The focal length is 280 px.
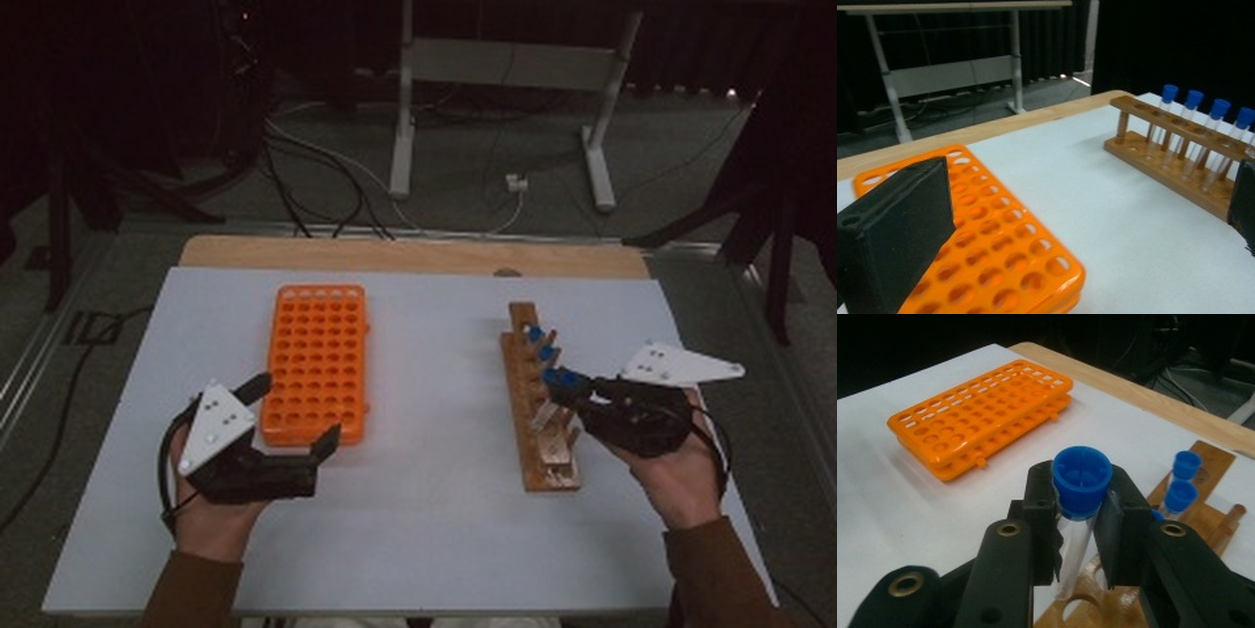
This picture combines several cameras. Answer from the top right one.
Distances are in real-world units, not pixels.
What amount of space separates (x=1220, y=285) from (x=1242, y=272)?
0.107 ft

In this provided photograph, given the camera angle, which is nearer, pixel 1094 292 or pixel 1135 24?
pixel 1094 292

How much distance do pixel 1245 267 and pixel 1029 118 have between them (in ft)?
1.45

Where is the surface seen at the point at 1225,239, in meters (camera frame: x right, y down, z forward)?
(0.199, 0.091, 0.301)

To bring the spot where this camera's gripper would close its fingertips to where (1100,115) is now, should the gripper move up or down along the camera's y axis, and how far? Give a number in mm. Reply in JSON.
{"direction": "up", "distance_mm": 90}

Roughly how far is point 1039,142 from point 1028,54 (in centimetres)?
205.6

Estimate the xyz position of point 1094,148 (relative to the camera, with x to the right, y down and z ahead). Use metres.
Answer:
(0.080, -0.014, 0.460)

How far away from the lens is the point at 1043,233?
0.25 meters

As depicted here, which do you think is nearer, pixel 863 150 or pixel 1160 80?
pixel 1160 80

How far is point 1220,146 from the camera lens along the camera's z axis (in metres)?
0.30

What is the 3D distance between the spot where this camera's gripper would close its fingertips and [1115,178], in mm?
291

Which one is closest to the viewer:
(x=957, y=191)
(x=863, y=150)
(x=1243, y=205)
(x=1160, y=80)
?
(x=1243, y=205)

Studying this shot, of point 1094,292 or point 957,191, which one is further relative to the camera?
point 957,191

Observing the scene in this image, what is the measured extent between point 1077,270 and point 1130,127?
36.5 centimetres

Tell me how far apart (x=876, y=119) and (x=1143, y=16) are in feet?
5.70

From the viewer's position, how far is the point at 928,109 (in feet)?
6.72

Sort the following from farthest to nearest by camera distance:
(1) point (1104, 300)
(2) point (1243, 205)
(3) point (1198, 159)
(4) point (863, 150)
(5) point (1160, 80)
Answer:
(4) point (863, 150) → (5) point (1160, 80) → (3) point (1198, 159) → (1) point (1104, 300) → (2) point (1243, 205)

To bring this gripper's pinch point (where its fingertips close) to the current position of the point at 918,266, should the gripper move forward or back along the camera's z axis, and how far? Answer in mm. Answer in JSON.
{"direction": "back", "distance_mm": 38}

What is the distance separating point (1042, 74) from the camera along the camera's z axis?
2540 millimetres

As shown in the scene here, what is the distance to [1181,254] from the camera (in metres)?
0.28

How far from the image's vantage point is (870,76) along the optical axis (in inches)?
74.48

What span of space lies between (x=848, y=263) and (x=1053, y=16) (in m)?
2.54

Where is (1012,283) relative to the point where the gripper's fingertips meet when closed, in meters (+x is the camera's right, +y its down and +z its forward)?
(-0.040, 0.084, 0.095)

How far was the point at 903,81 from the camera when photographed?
1.59 m

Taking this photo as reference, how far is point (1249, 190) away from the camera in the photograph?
76 mm

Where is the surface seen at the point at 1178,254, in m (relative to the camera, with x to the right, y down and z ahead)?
(0.138, 0.101, 0.285)

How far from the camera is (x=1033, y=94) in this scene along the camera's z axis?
2.30 m
